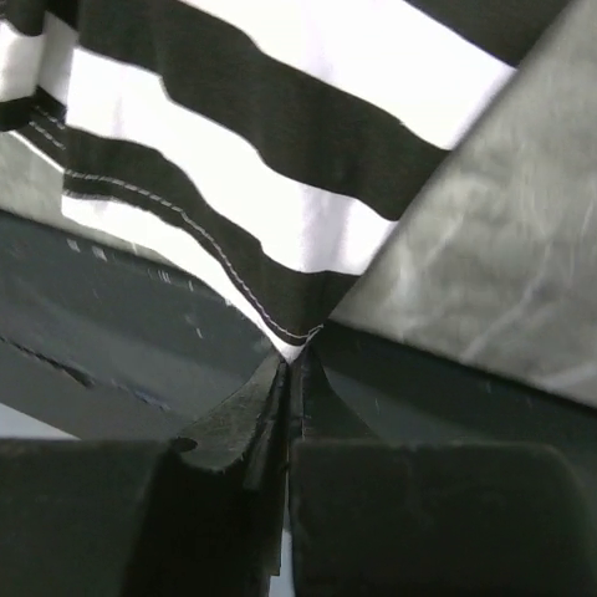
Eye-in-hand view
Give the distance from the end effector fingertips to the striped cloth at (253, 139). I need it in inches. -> 2.6 inches
